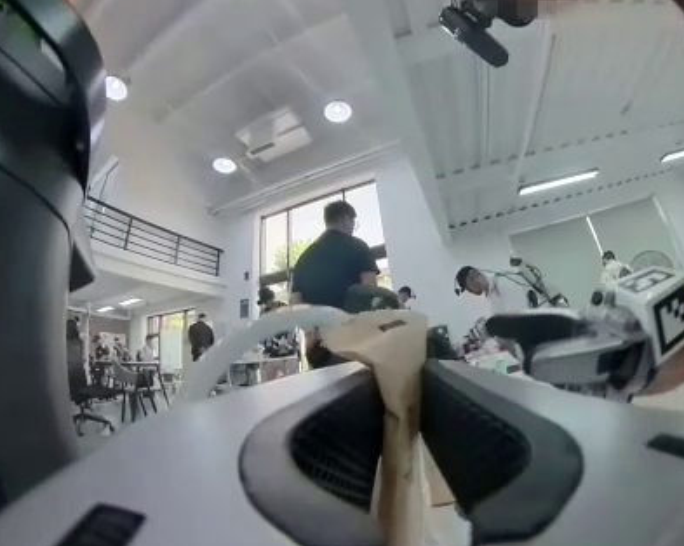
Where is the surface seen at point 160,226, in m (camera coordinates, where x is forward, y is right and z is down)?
(5.766, -4.269, -0.946)

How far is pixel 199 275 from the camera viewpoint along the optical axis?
6387 millimetres

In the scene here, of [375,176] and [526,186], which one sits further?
[375,176]

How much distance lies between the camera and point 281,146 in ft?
18.64

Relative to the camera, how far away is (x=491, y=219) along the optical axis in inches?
171.98

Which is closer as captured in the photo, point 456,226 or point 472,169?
point 472,169

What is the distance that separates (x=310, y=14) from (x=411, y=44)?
10.920ft

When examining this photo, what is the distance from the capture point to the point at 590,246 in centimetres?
352.6

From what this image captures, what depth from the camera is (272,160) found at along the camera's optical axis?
6.42 metres

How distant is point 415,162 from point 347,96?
3.34 metres

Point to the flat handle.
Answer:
(397,524)

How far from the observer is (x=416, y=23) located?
1.18 m

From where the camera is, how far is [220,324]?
21.901 ft

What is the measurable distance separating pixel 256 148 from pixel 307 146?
150.1 cm

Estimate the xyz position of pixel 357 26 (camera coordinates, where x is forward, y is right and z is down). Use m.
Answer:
(1.083, 0.017, -1.337)

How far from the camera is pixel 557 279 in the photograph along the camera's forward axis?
12.388ft

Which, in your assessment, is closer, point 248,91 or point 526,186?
point 526,186

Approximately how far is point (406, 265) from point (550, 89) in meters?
3.80
